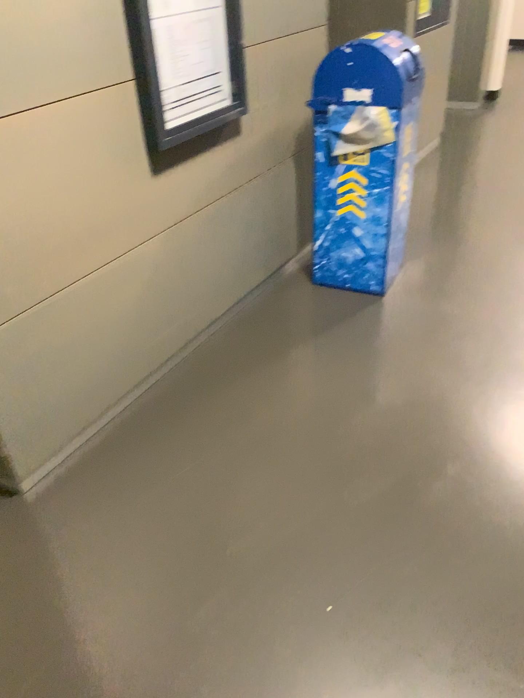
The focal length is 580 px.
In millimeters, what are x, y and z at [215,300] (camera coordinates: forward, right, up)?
(2555, -199, 183)

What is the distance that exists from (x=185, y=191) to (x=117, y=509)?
115 centimetres

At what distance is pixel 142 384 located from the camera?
2236 millimetres

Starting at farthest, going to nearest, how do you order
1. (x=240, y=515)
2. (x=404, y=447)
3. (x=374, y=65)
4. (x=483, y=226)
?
(x=483, y=226) → (x=374, y=65) → (x=404, y=447) → (x=240, y=515)

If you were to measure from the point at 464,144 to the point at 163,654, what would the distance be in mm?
4529

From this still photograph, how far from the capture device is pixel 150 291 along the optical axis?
2.13 meters

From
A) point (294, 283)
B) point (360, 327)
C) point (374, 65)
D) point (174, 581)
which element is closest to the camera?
point (174, 581)

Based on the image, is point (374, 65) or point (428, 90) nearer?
point (374, 65)

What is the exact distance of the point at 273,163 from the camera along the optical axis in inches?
105

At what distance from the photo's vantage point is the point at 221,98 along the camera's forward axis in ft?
7.12

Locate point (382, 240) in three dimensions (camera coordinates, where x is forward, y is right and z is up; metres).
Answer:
(2.64, 0.55, 0.46)

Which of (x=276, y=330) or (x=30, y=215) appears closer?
(x=30, y=215)

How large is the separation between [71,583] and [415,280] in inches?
80.8

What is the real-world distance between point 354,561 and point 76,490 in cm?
90

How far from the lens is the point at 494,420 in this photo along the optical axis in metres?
2.02

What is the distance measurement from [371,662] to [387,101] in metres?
1.98

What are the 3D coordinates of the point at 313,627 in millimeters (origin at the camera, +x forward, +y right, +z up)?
(1443, 132, -710)

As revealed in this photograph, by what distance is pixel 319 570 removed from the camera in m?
1.58

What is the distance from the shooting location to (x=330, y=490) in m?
1.80

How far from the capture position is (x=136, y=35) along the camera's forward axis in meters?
1.72

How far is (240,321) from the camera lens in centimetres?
265

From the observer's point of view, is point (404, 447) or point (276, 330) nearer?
point (404, 447)

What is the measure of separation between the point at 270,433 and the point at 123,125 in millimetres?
1116
